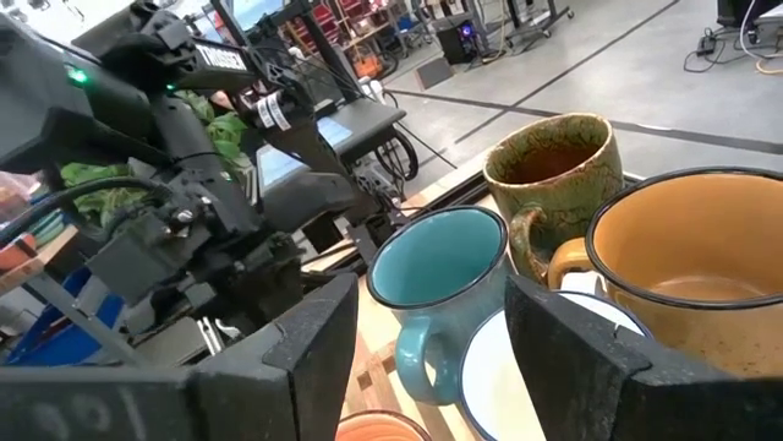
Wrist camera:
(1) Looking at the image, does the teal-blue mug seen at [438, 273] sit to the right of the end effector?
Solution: yep
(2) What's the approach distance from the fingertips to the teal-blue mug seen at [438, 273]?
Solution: 21.0 cm
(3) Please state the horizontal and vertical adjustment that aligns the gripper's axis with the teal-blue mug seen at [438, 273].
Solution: 2.7 cm to the right, 10.6 cm down
